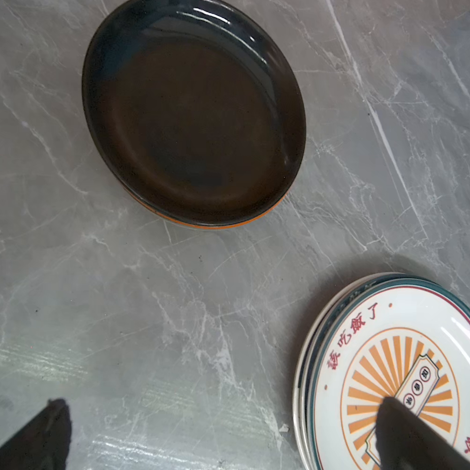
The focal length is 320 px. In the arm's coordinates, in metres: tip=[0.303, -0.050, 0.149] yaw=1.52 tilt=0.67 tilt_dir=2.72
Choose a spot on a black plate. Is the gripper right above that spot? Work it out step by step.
Black plate: pixel (194, 106)
Where the gripper would land: (169, 343)
Gap right in the image ≈ 0.011 m
Gap up in the image ≈ 0.154 m
Image right, in the arm's axes = (cos(yaw), sin(yaw)) = (cos(1.52), sin(1.52)) = (0.051, 0.999)
Image up, in the arm's axes = (-sin(yaw), cos(yaw)) = (-0.999, 0.051)
Move = gap right × image right + gap up × image up = 0.011 × (0.051, 0.999) + 0.154 × (-0.999, 0.051) = (-0.153, 0.019) m
Goal = tip + move = (0.303, -0.050) + (-0.153, 0.019) = (0.150, -0.031) m
Distance to move = √((-0.153)² + 0.019²) = 0.154 m
Lined up (within 0.02 m)? 0.154 ≥ 0.02, so no
